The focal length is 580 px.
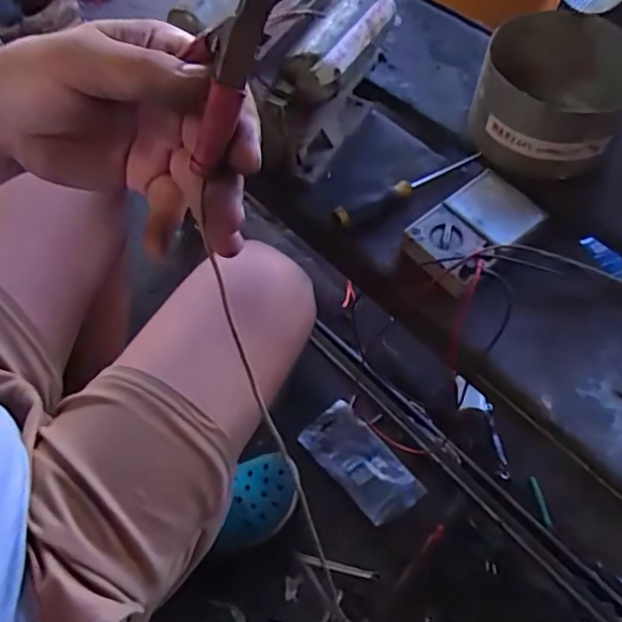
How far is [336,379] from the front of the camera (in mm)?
974

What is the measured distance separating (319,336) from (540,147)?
46.9 cm

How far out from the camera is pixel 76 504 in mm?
439

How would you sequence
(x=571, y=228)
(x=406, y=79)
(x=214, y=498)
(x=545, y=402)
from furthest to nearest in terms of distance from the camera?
(x=406, y=79)
(x=571, y=228)
(x=545, y=402)
(x=214, y=498)

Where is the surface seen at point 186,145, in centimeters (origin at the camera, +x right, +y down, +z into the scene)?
(-6.1, -8.1, 28.4)

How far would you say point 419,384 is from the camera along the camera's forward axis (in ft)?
3.181

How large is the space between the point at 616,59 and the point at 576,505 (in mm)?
620

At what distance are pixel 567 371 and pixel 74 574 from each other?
46.6cm

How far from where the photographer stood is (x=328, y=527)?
84.2cm

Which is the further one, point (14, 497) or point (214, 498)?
point (214, 498)

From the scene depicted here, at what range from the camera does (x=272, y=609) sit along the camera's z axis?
80.5 cm

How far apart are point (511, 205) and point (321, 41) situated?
265mm

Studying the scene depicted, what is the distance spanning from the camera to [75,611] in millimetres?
403

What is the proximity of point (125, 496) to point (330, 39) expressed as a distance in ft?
1.526

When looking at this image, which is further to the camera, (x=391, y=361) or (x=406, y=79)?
(x=391, y=361)

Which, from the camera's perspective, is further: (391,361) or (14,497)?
(391,361)

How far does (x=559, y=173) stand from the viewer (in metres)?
0.659

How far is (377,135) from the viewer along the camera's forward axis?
736mm

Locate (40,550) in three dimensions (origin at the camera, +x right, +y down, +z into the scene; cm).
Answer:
(-19.6, 17.4, 42.0)

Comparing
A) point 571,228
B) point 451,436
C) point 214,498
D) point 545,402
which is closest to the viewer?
point 214,498

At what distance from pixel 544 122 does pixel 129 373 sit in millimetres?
474

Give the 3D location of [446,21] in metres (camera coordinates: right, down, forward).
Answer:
(0.199, -0.424, 0.847)

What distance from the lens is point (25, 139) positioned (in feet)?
0.930
